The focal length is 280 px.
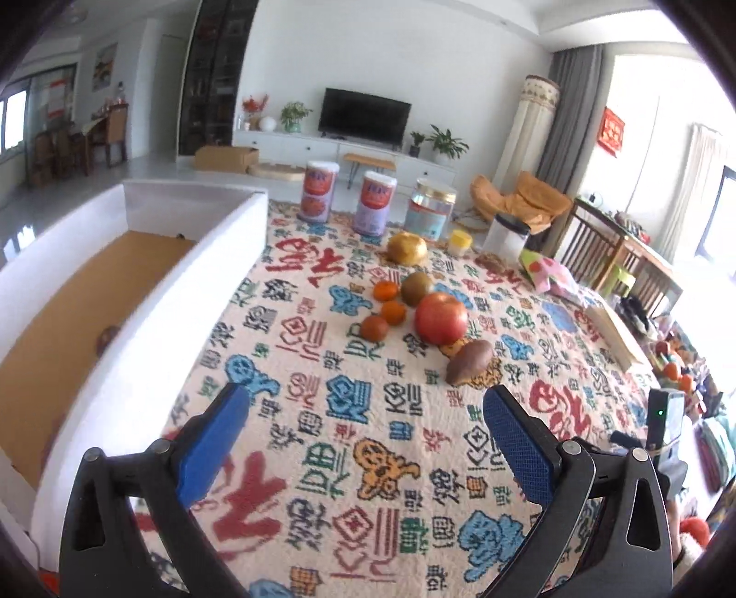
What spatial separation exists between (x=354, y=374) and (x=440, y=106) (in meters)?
2.95

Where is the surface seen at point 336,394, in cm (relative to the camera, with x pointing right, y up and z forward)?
(-2.7, -8.6, 26.4)

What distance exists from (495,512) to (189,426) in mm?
257

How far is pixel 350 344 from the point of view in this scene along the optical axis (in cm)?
32.0

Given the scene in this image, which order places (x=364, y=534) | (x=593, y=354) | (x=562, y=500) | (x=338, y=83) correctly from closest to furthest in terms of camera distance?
(x=562, y=500) < (x=364, y=534) < (x=593, y=354) < (x=338, y=83)

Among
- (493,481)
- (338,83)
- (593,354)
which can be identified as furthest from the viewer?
(338,83)

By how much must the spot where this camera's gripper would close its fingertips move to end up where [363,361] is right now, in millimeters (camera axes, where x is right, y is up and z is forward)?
(0, -27, 173)

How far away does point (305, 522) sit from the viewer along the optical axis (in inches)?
6.42

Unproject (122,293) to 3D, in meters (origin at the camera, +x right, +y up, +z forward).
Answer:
(-0.317, 0.015, 0.273)

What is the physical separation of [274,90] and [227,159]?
36.18 inches

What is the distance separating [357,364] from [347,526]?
168 mm

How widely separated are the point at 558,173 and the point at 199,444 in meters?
2.89

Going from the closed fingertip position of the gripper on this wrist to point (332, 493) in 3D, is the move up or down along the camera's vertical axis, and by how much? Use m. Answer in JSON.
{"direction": "down", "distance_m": 0.114}

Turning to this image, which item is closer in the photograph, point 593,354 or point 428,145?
point 593,354

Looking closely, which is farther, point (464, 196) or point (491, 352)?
point (464, 196)

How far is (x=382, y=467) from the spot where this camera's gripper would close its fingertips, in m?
0.13

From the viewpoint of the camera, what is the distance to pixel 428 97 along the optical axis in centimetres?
221.9

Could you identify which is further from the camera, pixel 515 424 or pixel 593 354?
pixel 593 354

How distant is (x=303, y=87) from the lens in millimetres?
2217

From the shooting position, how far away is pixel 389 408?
10.38 inches

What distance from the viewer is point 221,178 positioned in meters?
2.18

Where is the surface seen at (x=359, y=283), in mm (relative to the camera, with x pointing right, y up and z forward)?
(-6, 31, 416)

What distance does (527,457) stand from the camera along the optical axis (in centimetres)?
6.8

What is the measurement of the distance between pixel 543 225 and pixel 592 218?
683 mm

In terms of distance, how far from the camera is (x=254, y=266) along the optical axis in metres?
0.39

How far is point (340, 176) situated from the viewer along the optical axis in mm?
2610

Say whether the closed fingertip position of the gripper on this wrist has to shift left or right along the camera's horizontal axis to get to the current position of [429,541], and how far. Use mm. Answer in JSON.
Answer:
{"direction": "right", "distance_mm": 52}
